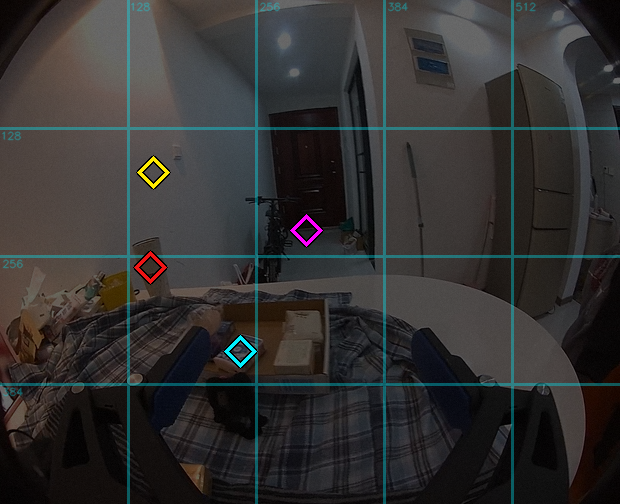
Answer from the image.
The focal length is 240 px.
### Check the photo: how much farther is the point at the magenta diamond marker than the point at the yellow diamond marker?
3311mm

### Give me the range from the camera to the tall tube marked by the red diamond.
526mm

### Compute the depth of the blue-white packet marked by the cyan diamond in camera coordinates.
331mm

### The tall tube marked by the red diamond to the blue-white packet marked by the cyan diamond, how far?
383mm

